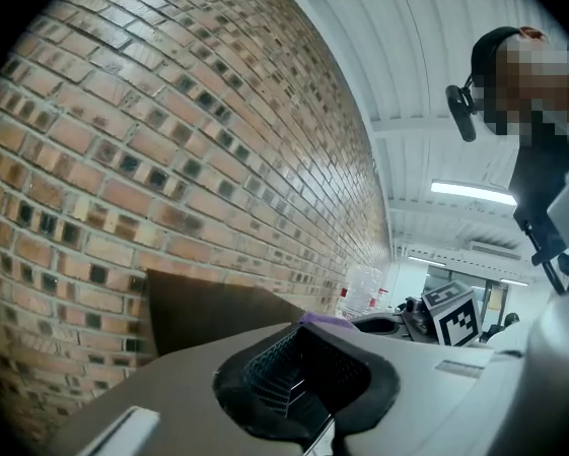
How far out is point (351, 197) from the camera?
1.060 m

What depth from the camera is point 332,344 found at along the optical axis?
6.4cm

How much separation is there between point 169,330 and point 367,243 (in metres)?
1.846

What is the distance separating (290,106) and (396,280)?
4959mm

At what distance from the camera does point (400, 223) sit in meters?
3.241

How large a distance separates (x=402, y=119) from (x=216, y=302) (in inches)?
84.57

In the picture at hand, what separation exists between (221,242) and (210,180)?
174mm

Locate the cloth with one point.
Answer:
[321, 318]

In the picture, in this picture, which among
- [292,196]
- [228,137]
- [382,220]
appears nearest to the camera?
[228,137]

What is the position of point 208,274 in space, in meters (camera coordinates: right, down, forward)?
(-0.221, 0.131, 0.406)

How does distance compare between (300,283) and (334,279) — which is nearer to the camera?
(300,283)

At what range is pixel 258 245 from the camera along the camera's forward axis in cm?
52.4

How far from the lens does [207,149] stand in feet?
1.188

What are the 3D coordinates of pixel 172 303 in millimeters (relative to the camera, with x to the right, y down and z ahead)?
(-188, 120, 208)

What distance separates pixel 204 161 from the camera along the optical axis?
36.2 centimetres

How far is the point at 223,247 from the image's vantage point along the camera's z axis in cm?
43.5

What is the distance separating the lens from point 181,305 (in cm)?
21.5

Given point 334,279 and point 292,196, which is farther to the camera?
point 334,279
